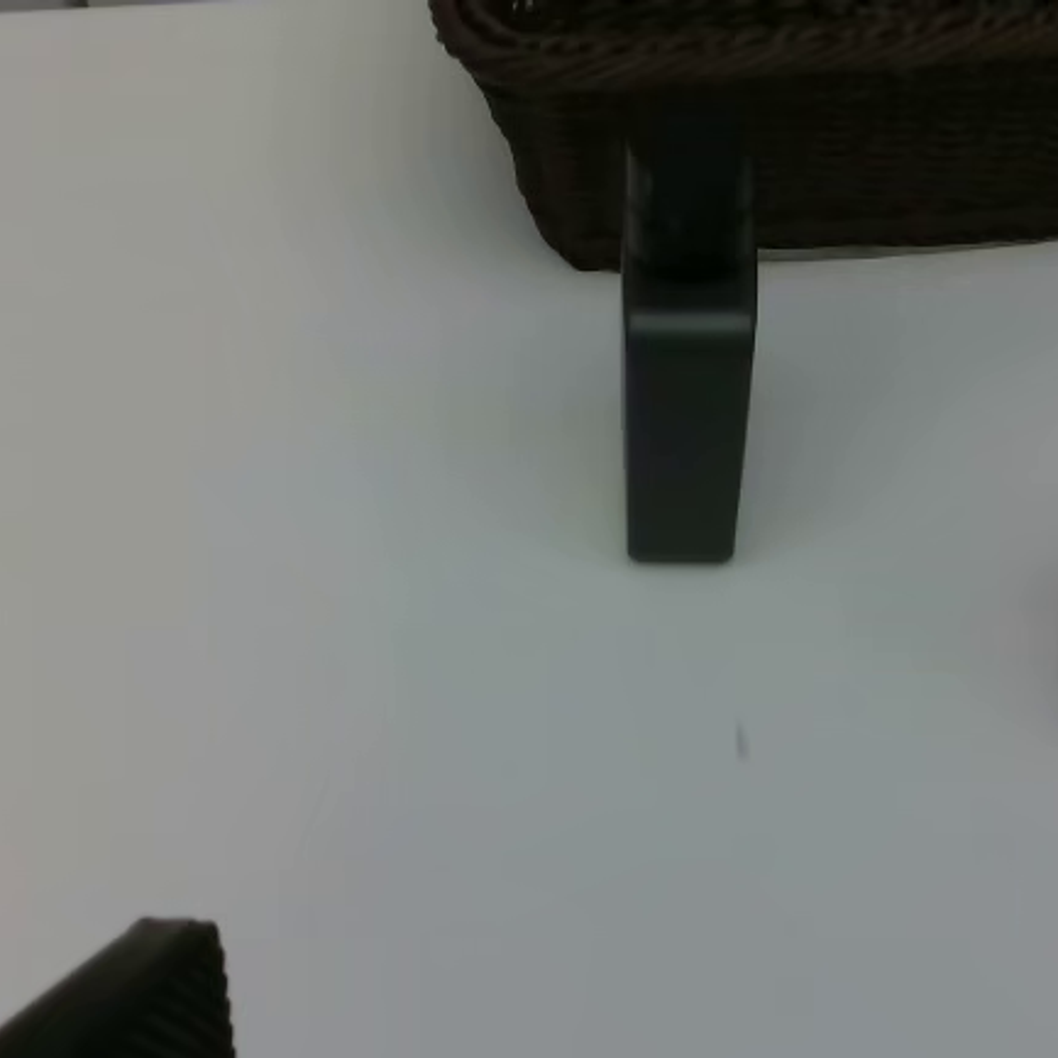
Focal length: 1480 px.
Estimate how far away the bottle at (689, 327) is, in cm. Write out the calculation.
Real size ~ 3.3 cm
Endpoints: (624, 327), (756, 327)
Apparent size = 756 - 624 = 132 px
Depth = focal length * real size / apparent size = 1480 * 3.3 / 132 = 37.0 cm
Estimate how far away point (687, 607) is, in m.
0.441
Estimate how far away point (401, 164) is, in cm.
55.5
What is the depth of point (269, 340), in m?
0.500
